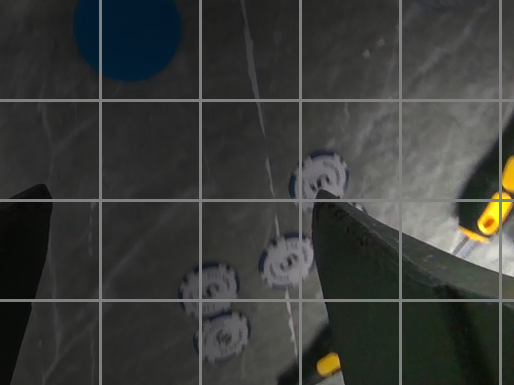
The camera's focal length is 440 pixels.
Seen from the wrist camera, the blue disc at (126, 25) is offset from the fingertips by 28 millimeters to the left.
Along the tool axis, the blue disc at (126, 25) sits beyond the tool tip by 90 millimeters.
